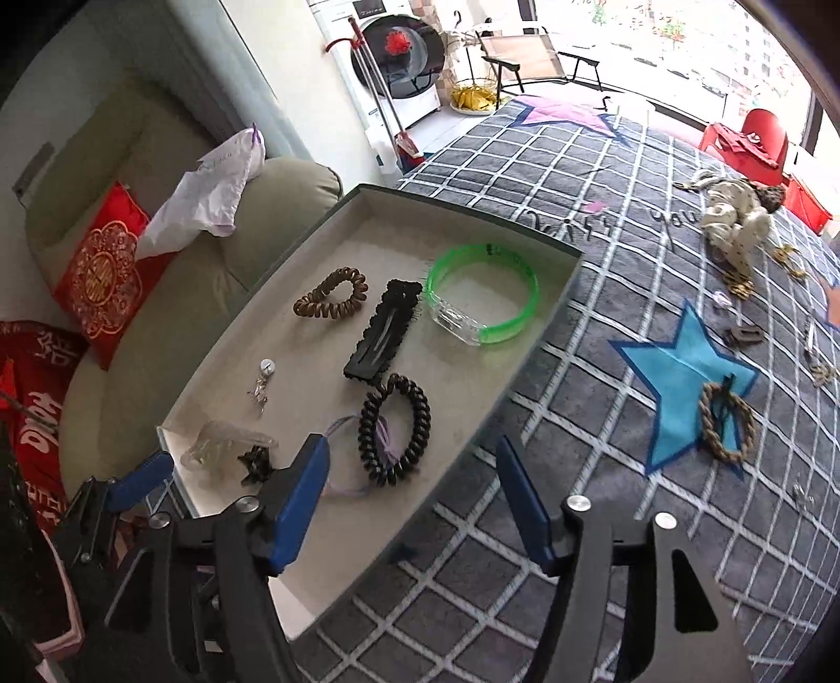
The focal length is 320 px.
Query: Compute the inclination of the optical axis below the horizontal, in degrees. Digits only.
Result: 59
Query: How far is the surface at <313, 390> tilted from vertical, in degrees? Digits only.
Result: 89
